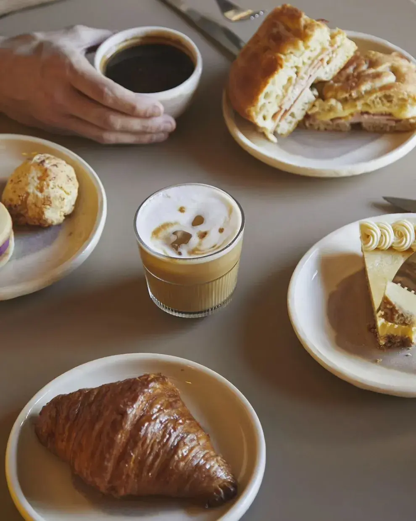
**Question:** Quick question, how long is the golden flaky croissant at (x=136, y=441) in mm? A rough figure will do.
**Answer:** Roughly 130 millimetres

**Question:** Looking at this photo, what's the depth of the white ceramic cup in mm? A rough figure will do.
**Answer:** Roughly 705 millimetres

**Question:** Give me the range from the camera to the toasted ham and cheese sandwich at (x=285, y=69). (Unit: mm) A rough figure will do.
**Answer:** Roughly 678 millimetres

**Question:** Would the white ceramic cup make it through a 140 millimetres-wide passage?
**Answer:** Yes

